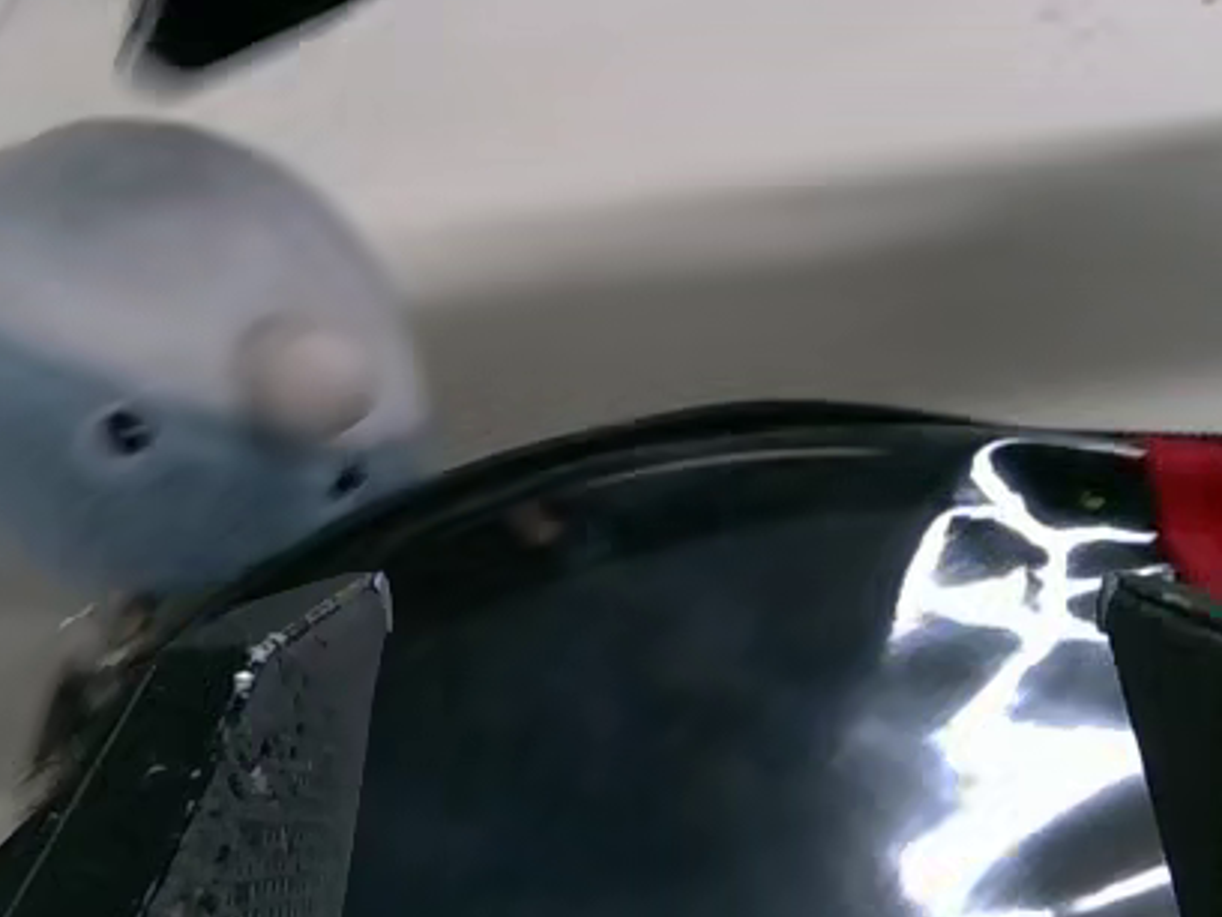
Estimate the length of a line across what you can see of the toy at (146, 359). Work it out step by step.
Physical span ≈ 6.5 cm
Endpoints: (28, 140), (257, 562)
Span in pixels = sqrt((257 - 28)^2 + (562 - 140)^2) = 480 px
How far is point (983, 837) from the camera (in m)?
0.140
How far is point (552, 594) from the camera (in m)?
0.161
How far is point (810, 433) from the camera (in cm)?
17.1
